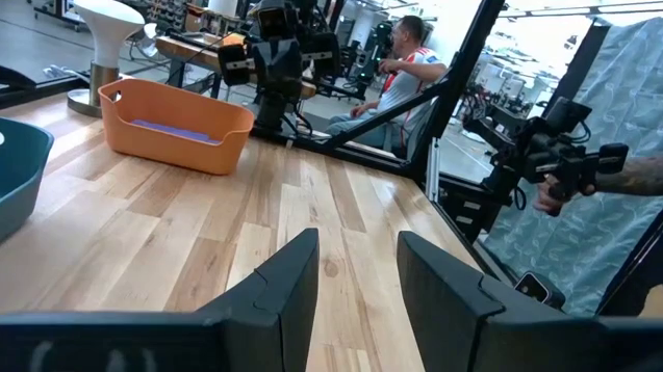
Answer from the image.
farther from camera (the spot at pixel x=512, y=238 vs the spot at pixel x=430, y=260): The spot at pixel x=512, y=238
the spot at pixel x=601, y=269 camera distance: 201.3 cm
real distance the spot at pixel x=601, y=269 to the spot at pixel x=512, y=238: 70.4 cm
depth to the spot at pixel x=449, y=191: 83.8 cm
more remote of the spot at pixel x=108, y=97 and the spot at pixel x=492, y=183: The spot at pixel x=492, y=183
Euclidean the spot at pixel x=449, y=191–the spot at pixel x=121, y=144: 69.6 cm
